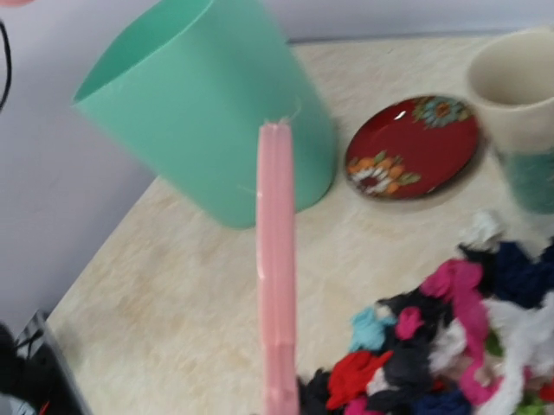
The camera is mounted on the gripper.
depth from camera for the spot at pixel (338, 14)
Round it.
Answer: 29 inches from the camera.
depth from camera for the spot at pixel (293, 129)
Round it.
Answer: 18 inches from the camera.
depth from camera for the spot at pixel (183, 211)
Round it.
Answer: 27 inches from the camera.
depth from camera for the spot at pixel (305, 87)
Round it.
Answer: 20 inches from the camera.
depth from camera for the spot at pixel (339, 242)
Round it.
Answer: 19 inches from the camera.
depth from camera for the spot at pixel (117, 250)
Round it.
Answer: 29 inches from the camera.
